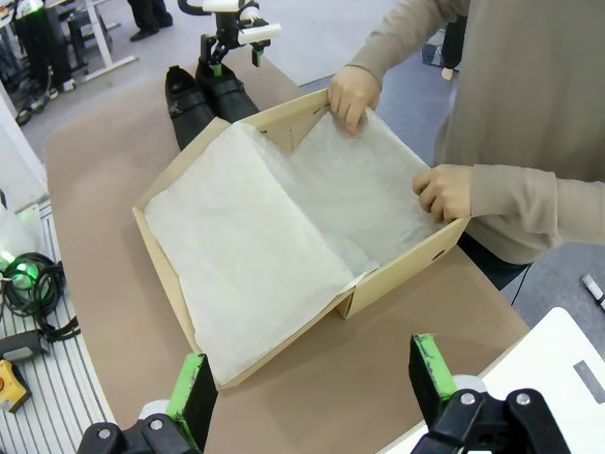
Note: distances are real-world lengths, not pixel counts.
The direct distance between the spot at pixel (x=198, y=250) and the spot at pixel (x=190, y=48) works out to 2134 millimetres.
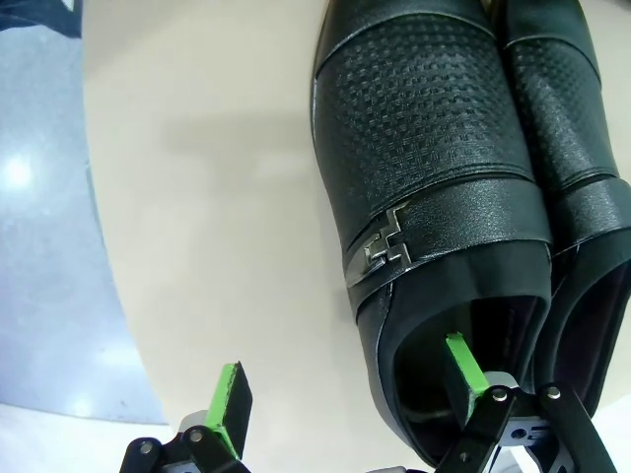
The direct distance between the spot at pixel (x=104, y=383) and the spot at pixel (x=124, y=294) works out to 1418 millimetres.
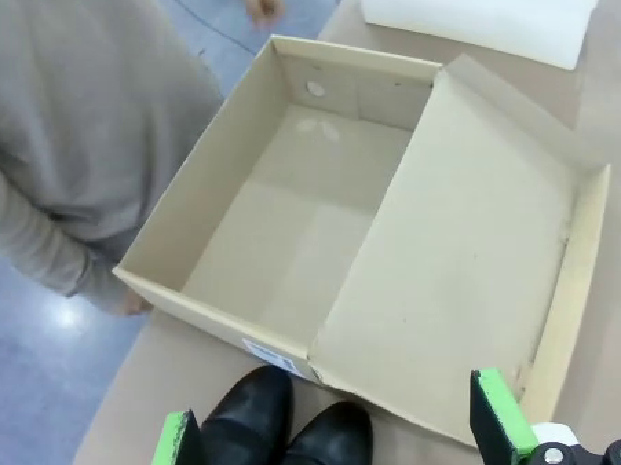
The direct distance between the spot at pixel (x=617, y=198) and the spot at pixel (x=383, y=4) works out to 425 millimetres.
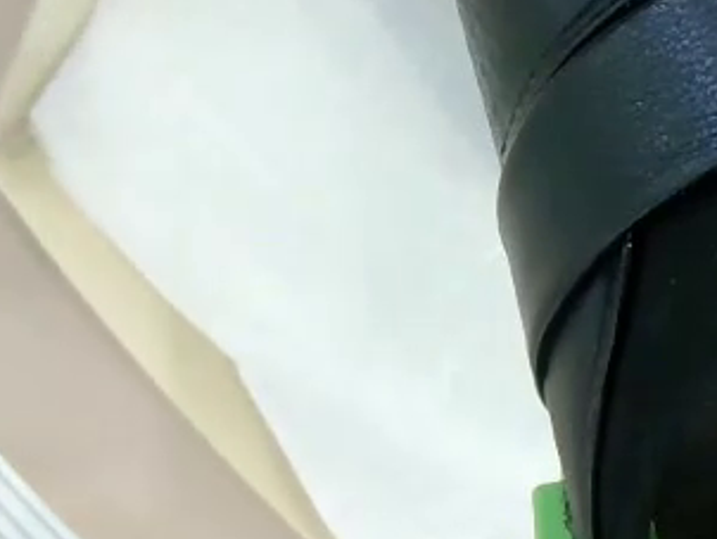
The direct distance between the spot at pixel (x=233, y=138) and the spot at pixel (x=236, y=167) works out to 17 millimetres.
